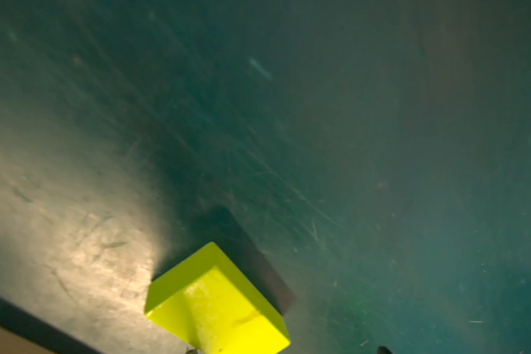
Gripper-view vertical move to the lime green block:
up
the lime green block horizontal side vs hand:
left
